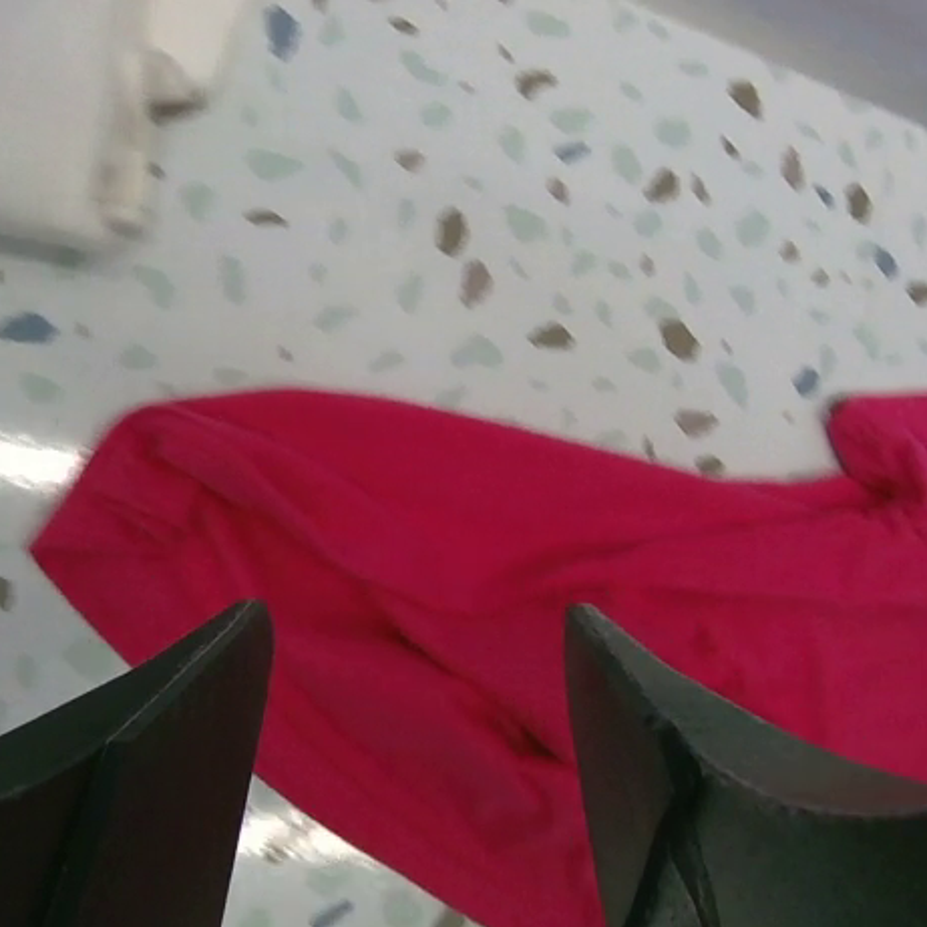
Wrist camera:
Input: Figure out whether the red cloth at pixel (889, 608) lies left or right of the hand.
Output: Right
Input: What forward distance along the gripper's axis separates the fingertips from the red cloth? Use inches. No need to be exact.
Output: Around 5 inches
